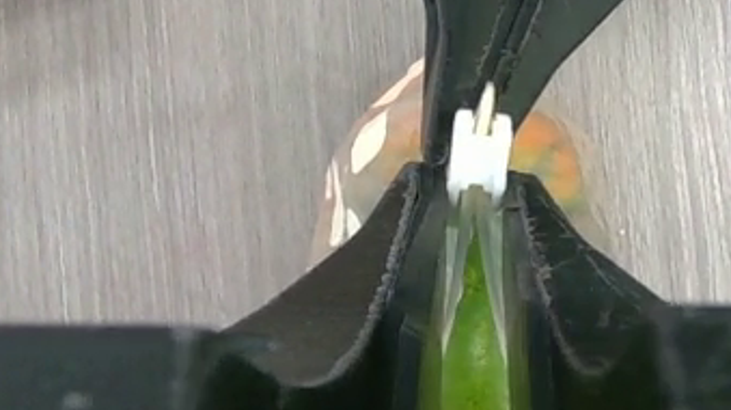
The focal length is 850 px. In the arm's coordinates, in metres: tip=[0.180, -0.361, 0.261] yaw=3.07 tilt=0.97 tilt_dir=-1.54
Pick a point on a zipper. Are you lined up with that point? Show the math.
Zipper: pixel (479, 152)
Going straight down, the gripper lands at: (472, 186)
Gap right in the image ≈ 0.003 m
Gap up in the image ≈ 0.006 m
Image right, in the arm's axes = (cos(yaw), sin(yaw)) = (cos(3.07), sin(3.07)) = (-0.997, 0.072)
Image up, in the arm's axes = (-sin(yaw), cos(yaw)) = (-0.072, -0.997)
Move = gap right · image right + gap up · image up = 0.003 · (-0.997, 0.072) + 0.006 · (-0.072, -0.997) = (-0.003, -0.006) m
New position = tip + move = (0.180, -0.361) + (-0.003, -0.006) = (0.177, -0.367) m
Distance to move = √((-0.003)² + (-0.006)²) = 0.007 m
Lined up (within 0.02 m)? 0.007 < 0.02, so yes
